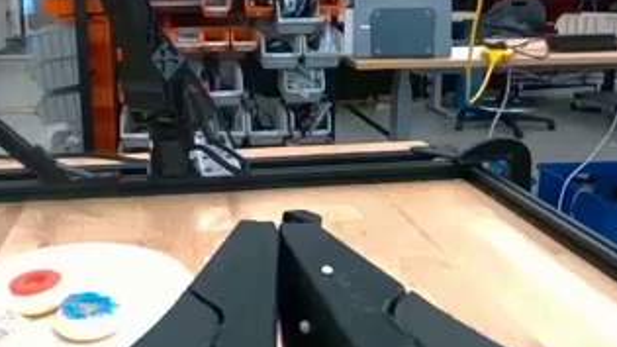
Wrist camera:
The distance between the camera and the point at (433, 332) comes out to 0.07 meters.
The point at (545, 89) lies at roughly 4.33 meters from the camera.
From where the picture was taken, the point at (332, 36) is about 2.38 meters away.
